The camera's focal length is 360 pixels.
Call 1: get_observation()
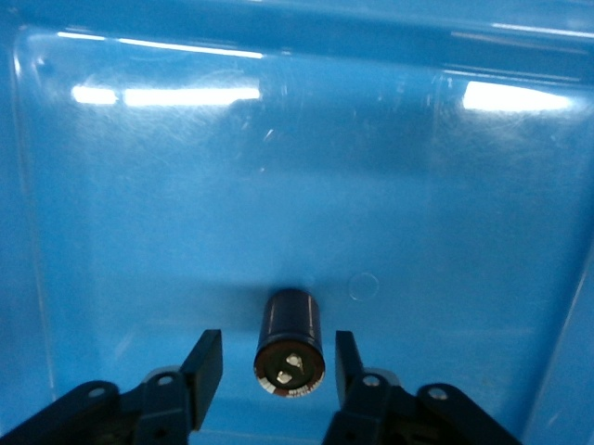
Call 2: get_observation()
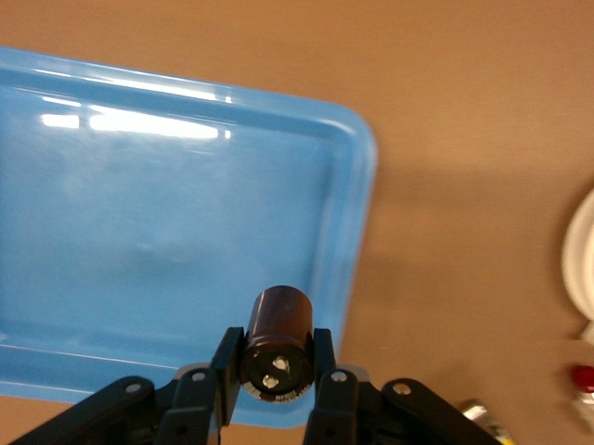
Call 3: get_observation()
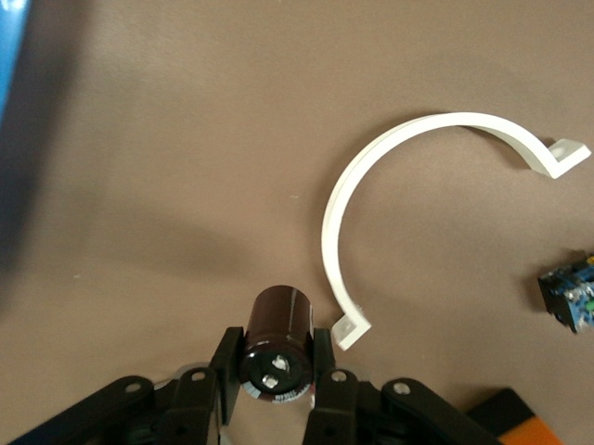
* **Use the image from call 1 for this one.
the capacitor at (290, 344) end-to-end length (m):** 0.053
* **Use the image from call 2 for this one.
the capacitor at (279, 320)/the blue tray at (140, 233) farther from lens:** blue tray
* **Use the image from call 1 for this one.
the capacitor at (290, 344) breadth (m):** 0.028
